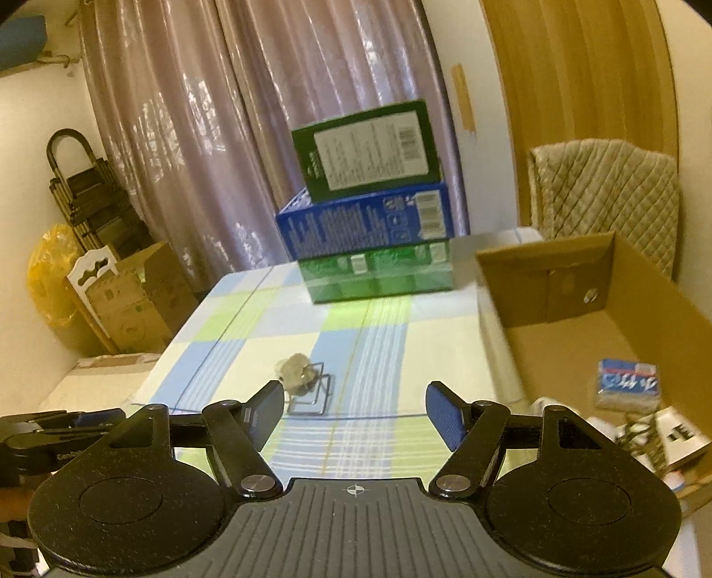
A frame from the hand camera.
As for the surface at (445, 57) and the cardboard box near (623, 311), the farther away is the surface at (445, 57).
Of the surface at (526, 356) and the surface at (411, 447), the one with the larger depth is the surface at (526, 356).
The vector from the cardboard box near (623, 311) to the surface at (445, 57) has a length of 107.6 centimetres.
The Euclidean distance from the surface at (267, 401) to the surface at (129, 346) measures 146.3 centimetres.
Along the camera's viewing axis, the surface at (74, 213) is 126.1 centimetres out.
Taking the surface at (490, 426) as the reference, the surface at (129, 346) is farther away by 113.6 centimetres.
